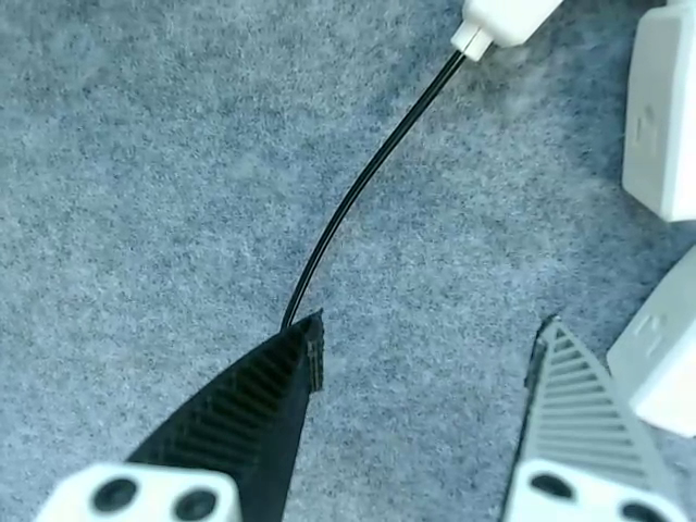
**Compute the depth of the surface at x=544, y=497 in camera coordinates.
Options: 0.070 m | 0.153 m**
0.070 m

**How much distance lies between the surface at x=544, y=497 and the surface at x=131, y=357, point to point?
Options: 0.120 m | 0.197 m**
0.197 m

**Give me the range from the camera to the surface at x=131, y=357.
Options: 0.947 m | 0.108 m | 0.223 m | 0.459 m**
0.223 m

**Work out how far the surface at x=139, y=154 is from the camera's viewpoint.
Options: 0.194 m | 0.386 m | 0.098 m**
0.194 m

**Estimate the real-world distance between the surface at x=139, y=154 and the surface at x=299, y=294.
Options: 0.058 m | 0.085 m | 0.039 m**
0.085 m

